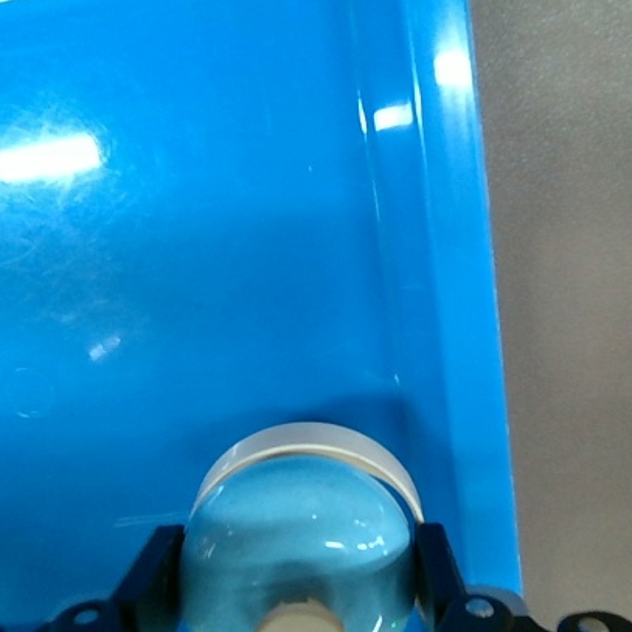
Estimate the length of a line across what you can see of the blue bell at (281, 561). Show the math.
Actual size ≈ 5.5 cm
Edge pixels: (181, 576), (416, 543)
Size in the image = sqrt((416 - 181)^2 + (576 - 543)^2) = 237 px
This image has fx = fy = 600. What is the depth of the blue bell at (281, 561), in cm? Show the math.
Depth = focal length * actual size / size in the image = 600 * 5.5 / 237 = 13.9 cm
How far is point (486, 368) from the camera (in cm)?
14.7
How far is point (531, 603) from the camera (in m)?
0.202
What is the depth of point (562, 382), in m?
0.180
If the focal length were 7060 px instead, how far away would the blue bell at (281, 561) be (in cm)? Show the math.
Depth = focal length * actual size / size in the image = 7060 * 5.5 / 237 = 163.8 cm
